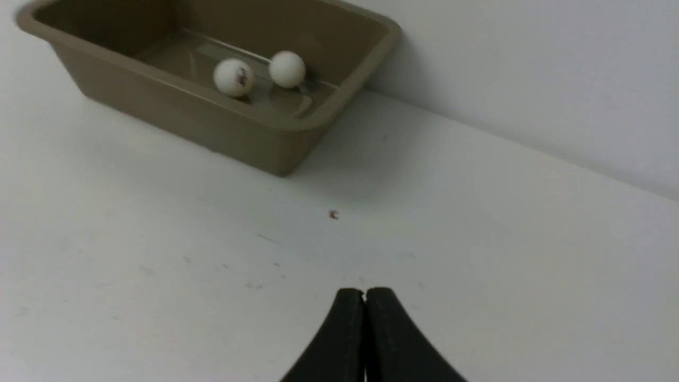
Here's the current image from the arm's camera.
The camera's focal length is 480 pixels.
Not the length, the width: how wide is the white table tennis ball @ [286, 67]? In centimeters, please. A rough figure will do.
~4 cm

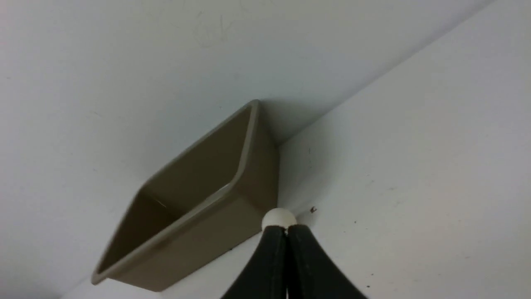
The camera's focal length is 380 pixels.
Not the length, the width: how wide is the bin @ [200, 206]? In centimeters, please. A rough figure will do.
~30 cm

